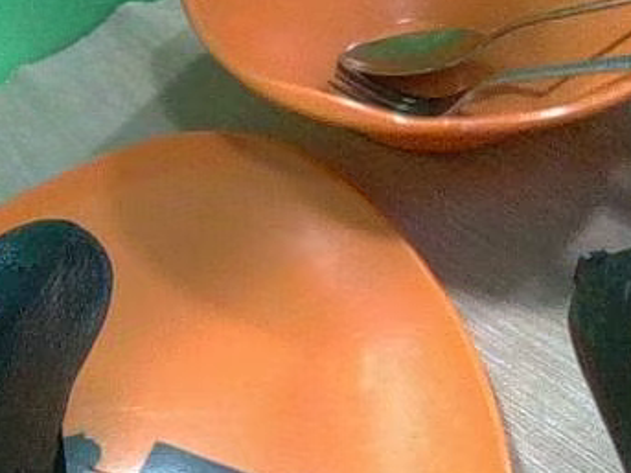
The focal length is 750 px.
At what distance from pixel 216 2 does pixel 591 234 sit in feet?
0.566

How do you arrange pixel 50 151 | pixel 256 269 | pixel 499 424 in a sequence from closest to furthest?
pixel 499 424 < pixel 256 269 < pixel 50 151

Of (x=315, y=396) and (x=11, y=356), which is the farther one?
(x=315, y=396)

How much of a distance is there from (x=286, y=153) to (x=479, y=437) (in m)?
0.125

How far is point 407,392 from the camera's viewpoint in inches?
8.78

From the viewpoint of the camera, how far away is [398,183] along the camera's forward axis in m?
0.287

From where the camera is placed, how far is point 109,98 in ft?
1.143

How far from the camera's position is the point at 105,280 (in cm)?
10.0

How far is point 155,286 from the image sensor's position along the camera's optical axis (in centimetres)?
26.3

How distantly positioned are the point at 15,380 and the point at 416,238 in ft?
0.683

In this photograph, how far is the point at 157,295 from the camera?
0.261 meters

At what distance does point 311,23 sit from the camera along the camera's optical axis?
0.339m

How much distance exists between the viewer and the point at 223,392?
9.26 inches

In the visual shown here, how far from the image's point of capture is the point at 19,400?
73 millimetres

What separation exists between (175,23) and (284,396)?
0.230 m

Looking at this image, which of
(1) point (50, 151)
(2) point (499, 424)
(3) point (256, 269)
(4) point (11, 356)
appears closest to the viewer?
(4) point (11, 356)

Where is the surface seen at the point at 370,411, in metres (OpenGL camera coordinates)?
(0.016, -0.051, -0.223)

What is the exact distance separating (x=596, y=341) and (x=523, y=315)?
0.154 m

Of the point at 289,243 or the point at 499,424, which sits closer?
the point at 499,424

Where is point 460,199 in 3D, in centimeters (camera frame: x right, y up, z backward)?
(5.3, 1.4, -28.0)

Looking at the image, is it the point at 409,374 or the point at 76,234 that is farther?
the point at 409,374

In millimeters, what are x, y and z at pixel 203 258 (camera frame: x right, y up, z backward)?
(-40, -8, -266)

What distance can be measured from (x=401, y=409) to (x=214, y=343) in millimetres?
65
